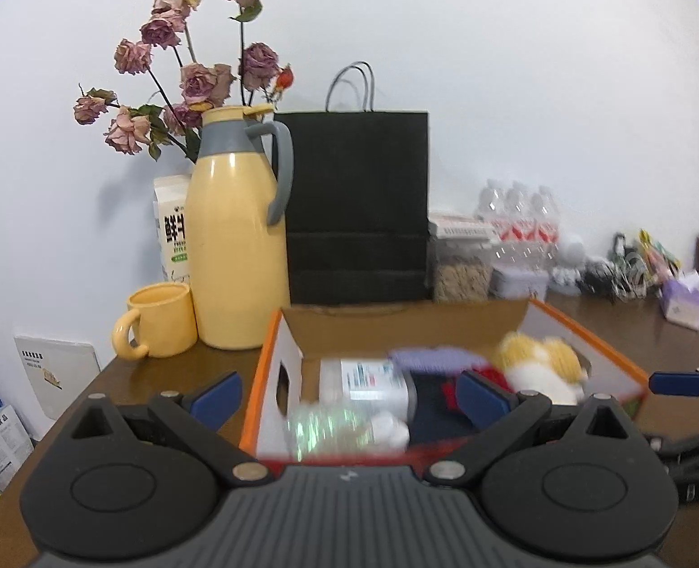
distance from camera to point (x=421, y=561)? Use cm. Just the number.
3.6
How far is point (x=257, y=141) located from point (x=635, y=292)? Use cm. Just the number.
86.1
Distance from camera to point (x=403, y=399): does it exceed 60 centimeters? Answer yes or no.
no
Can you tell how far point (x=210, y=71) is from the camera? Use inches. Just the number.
14.3
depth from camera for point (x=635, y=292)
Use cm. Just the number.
59.7
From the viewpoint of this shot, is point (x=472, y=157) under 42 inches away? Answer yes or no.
yes
